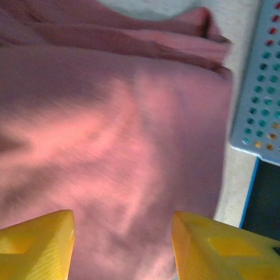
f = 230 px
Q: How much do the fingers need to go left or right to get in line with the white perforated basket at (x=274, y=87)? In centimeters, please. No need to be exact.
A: 19 centimeters right
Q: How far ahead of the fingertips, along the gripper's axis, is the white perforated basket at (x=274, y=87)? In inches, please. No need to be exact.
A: about 9 inches
